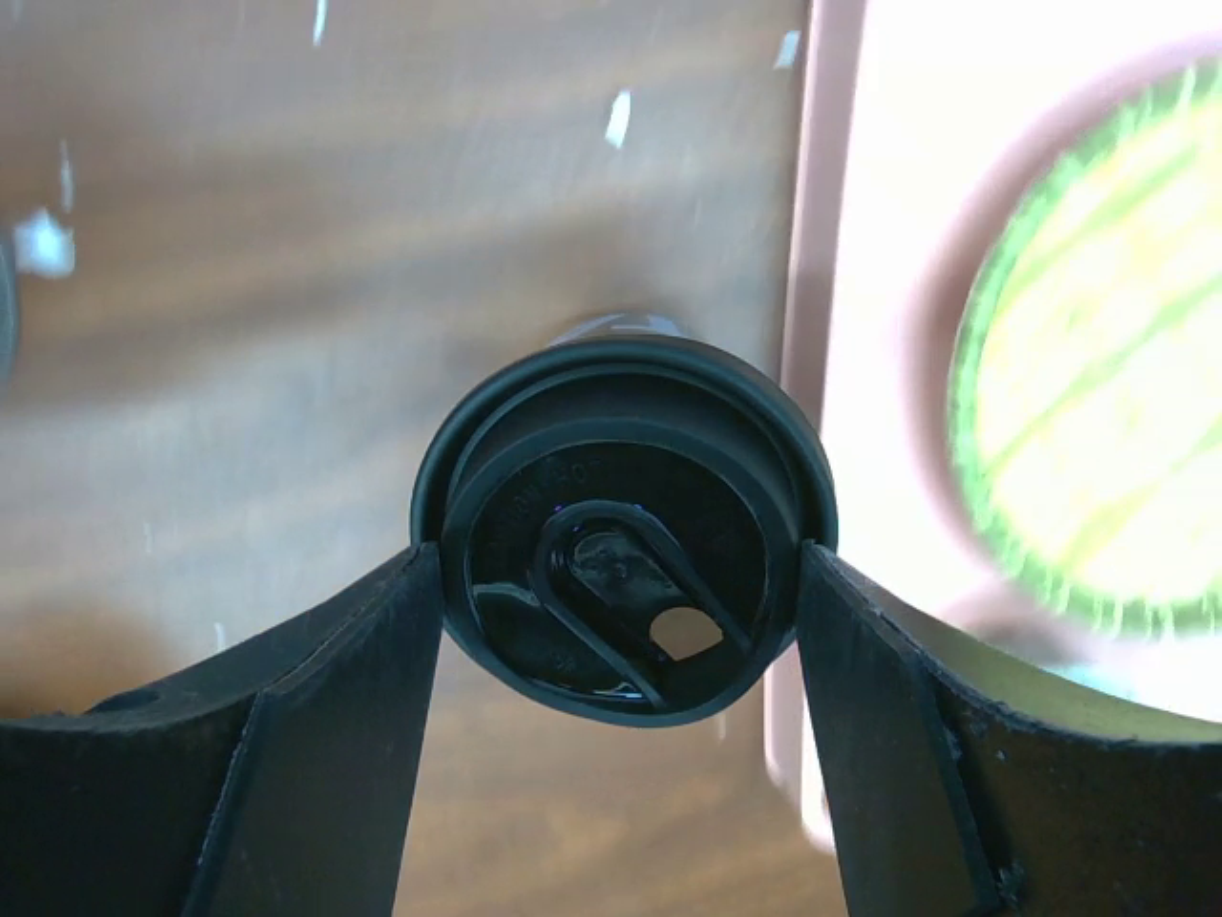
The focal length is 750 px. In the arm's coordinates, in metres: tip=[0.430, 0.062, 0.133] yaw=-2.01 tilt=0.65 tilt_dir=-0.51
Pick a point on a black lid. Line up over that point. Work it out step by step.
Black lid: at (617, 482)
Where the gripper would land: (619, 559)
Error right in the picture ~ 0.000 m
Error up in the picture ~ 0.016 m
Picture right, in the arm's axes = (cos(yaw), sin(yaw)) = (cos(-2.01), sin(-2.01)) = (-0.425, -0.905)
Picture up, in the arm's axes = (-sin(yaw), cos(yaw)) = (0.905, -0.425)
Move = error right * picture right + error up * picture up = 0.000 * (-0.425, -0.905) + 0.016 * (0.905, -0.425) = (0.014, -0.007) m
Goal = tip + move = (0.430, 0.062) + (0.014, -0.007) = (0.444, 0.055) m
Length of the move = sqrt(0.014**2 + (-0.007)**2) = 0.016 m
Lined up already (within 0.02 m)? 0.016 < 0.02, so yes
